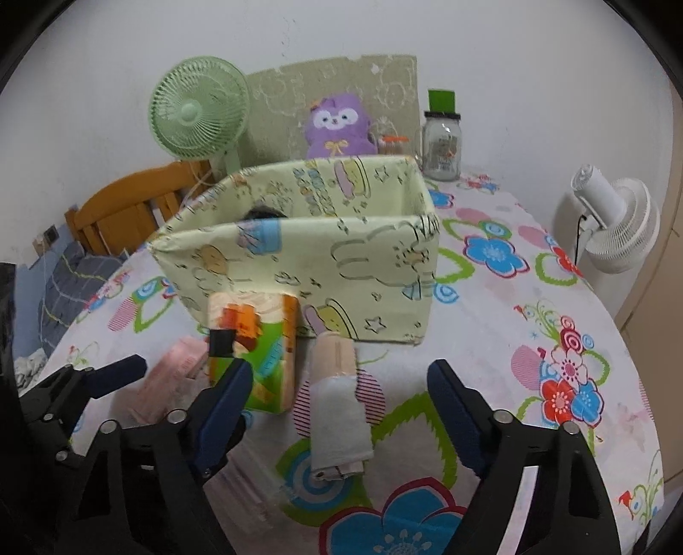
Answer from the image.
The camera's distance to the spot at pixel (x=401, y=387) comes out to 15.9 centimetres.
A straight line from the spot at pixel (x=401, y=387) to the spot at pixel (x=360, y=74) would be 62.2 centimetres long.
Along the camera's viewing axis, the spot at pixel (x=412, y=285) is 14.6 centimetres out.
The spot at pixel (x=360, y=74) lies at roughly 44.3 centimetres from the camera.
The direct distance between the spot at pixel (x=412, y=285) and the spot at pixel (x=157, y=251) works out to 17.1 centimetres.
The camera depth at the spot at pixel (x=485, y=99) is 42.4 centimetres.
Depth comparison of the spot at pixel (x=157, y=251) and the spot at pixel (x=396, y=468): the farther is the spot at pixel (x=157, y=251).
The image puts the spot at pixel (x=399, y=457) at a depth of 12.4 centimetres.
